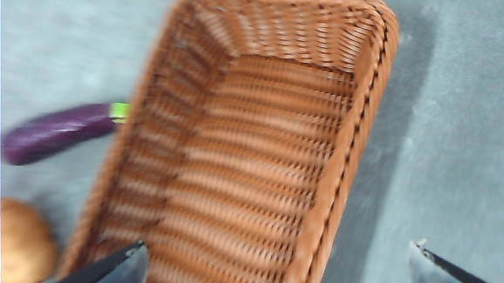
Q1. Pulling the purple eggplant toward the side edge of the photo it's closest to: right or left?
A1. left

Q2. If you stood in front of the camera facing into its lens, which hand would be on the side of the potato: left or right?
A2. right

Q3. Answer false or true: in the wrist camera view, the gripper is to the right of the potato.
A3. true

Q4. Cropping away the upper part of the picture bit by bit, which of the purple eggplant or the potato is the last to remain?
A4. the potato

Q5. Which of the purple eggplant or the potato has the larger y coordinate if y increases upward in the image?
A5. the purple eggplant

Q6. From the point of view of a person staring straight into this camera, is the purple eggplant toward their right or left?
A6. right

